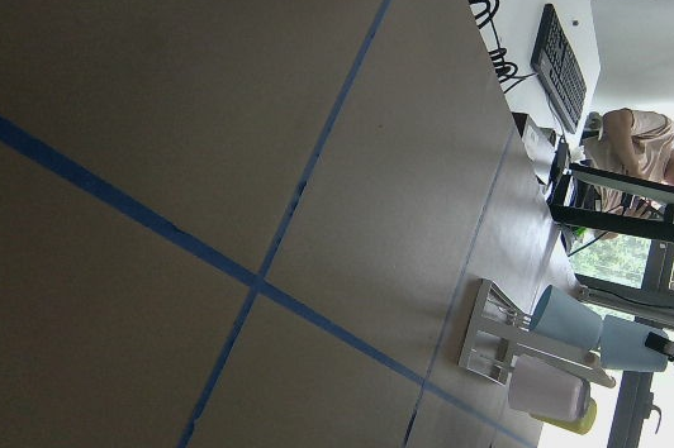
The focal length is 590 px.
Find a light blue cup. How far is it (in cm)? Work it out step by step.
Position in the image: (564, 319)
Edge pixels: (560, 341), (576, 300)
Apparent span = √((576 − 560)² + (341 − 300)²) = 44 px
Actual span ≈ 6.2 cm
Distance from the camera = focal length × actual span / apparent span = 590 × 6.2 / 44 = 83.1 cm
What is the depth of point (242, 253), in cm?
42.6
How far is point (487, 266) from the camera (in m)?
0.878
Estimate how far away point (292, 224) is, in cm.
47.0
